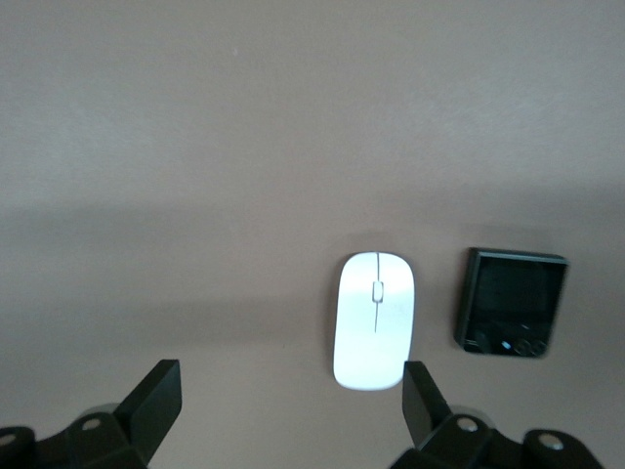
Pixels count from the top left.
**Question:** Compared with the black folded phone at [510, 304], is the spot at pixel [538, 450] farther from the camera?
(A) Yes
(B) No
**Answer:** (B) No

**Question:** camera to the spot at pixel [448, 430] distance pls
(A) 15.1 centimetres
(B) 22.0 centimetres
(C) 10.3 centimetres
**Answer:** (C) 10.3 centimetres

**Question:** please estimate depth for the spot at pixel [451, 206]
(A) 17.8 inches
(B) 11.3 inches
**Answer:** (B) 11.3 inches

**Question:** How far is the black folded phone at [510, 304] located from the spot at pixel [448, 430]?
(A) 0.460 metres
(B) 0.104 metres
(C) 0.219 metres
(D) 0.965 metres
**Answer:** (C) 0.219 metres

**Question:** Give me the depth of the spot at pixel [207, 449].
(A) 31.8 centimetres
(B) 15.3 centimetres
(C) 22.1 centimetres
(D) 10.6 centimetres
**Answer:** (A) 31.8 centimetres

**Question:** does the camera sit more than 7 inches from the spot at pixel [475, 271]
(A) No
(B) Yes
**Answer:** (B) Yes

